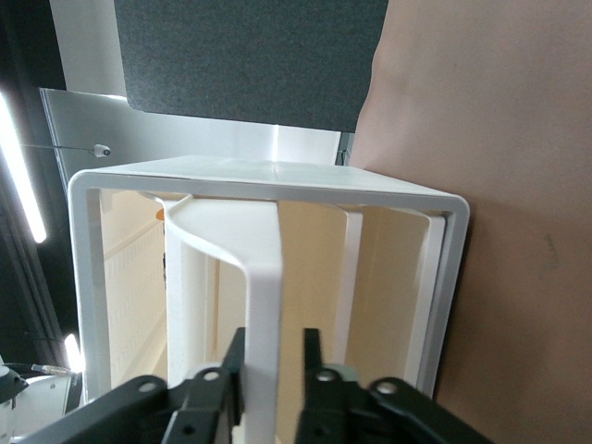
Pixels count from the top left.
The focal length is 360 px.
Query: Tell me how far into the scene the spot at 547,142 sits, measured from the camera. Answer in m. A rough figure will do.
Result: 0.2 m
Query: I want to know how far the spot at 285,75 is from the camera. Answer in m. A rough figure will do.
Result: 2.6 m
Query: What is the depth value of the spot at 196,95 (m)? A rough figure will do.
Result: 2.6 m
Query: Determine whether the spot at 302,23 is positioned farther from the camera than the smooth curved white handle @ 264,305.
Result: yes
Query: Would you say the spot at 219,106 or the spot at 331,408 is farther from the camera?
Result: the spot at 219,106
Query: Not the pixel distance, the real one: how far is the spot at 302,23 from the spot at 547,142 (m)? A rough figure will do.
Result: 2.6 m
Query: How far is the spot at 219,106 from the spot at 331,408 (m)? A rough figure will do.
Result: 2.8 m
